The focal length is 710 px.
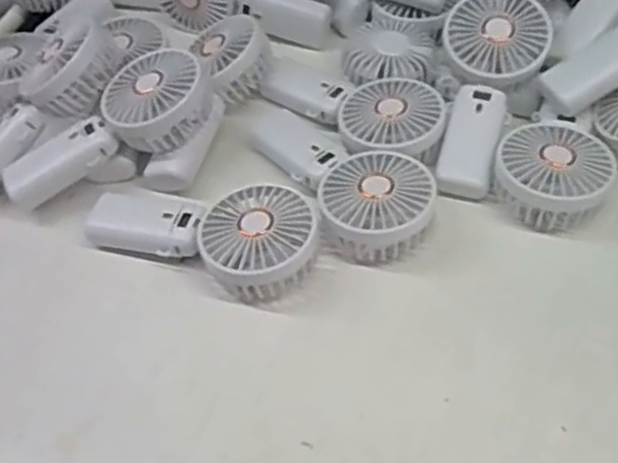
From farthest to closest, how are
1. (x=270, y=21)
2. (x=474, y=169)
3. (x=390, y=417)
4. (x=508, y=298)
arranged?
(x=270, y=21), (x=474, y=169), (x=508, y=298), (x=390, y=417)

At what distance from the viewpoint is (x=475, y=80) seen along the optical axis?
598 mm

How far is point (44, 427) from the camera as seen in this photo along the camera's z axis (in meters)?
0.470

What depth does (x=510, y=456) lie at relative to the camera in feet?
1.443

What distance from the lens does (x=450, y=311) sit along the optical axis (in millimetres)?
509

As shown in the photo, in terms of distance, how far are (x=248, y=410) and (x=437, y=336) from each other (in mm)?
140

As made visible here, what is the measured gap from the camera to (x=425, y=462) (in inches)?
17.38

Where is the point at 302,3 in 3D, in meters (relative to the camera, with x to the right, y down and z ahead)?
(-0.007, -0.226, 0.699)

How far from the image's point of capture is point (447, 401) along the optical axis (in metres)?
0.466

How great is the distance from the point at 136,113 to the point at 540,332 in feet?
1.135

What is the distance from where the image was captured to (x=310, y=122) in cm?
61.7

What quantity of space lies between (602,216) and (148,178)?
0.367 m

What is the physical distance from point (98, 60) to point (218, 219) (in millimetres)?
185

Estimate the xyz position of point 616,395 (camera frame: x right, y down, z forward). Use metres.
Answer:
(0.198, 0.106, 0.455)

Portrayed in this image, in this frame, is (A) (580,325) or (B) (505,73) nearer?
(A) (580,325)

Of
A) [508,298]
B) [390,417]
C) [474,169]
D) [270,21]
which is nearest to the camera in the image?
[390,417]

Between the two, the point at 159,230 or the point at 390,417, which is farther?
the point at 159,230

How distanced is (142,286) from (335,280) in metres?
0.146

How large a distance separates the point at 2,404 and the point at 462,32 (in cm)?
46.0

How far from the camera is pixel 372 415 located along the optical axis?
0.464 metres

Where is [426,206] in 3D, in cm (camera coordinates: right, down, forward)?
(8.5, -1.8, 51.6)

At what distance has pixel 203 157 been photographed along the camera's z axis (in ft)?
1.986

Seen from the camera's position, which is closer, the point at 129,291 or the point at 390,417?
the point at 390,417
